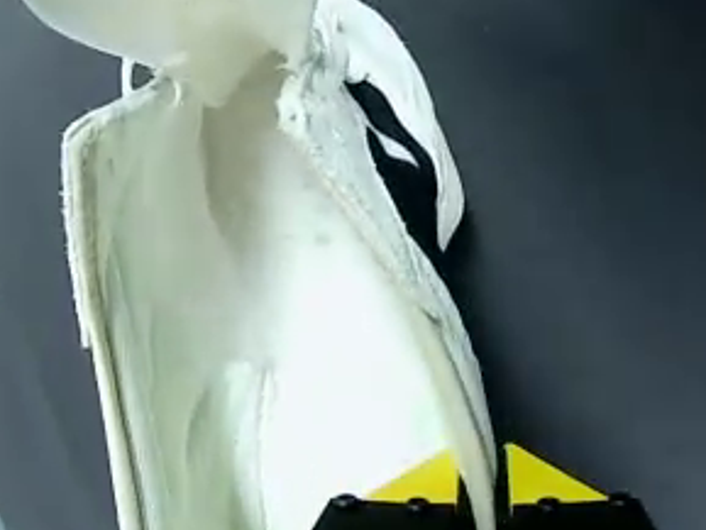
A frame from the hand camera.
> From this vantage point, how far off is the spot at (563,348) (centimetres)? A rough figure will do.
~21 cm
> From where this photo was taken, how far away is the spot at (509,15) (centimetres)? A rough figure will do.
~23 cm
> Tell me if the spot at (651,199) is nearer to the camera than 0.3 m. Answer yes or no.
yes
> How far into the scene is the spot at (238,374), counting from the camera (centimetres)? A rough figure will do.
~18 cm
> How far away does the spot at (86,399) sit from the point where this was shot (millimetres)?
~281 mm
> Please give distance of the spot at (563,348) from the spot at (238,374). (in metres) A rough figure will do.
~0.14 m
